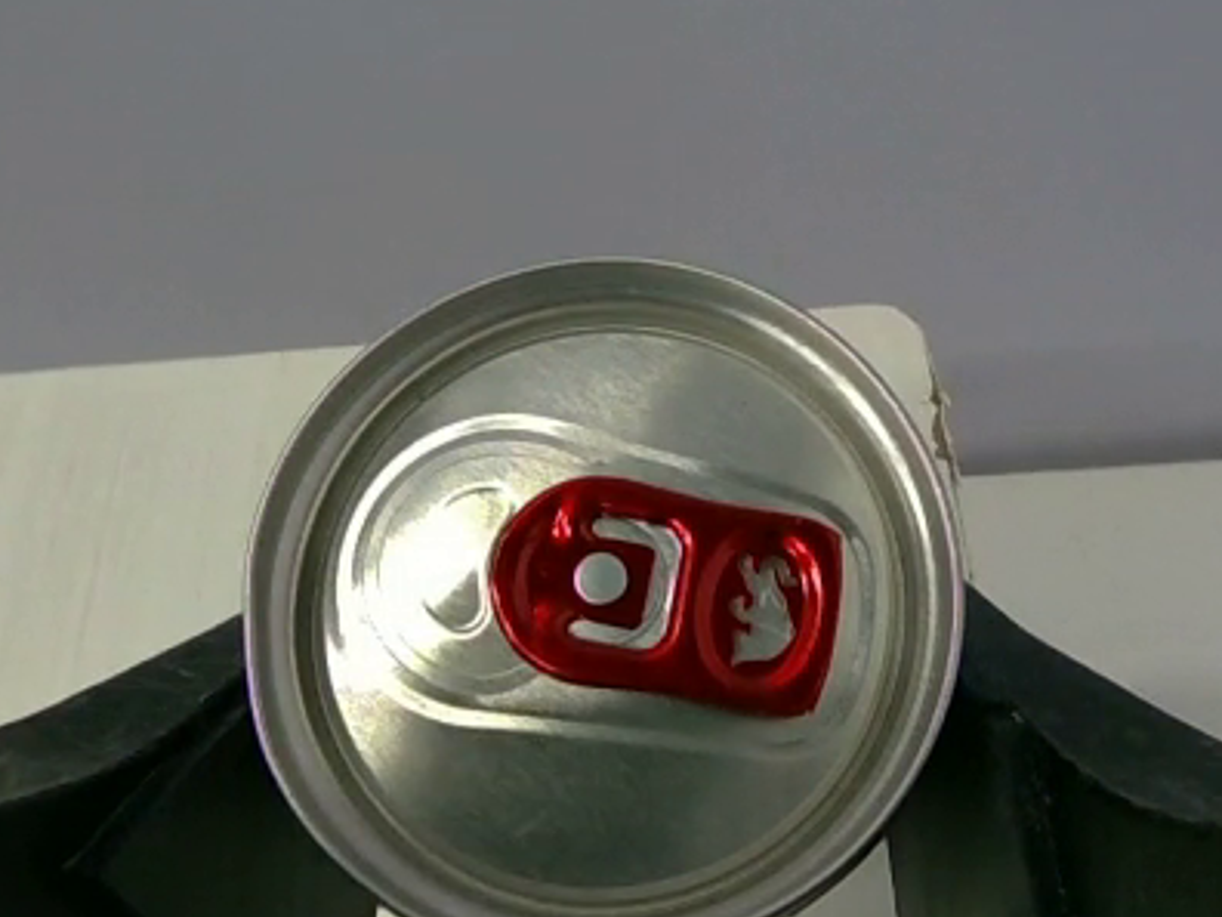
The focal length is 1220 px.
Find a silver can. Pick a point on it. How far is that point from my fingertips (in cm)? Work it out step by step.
Where the fingertips would meet: pixel (642, 546), depth ≈ 14.9 cm
Silver can: pixel (609, 548), depth ≈ 9.2 cm
Forward = object depth - fingertip depth = 9.2 - 14.9 = -5.7 cm
Right of the fingertips ≈ 0.0 cm
Down from the fingertips ≈ -0.7 cm
Total distance = √(forward² + right² + down²) = √((-5.7)² + 0.0² + (-0.7)²) = 5.7 cm
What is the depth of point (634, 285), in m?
0.102
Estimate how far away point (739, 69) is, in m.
0.402
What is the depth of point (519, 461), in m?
0.097
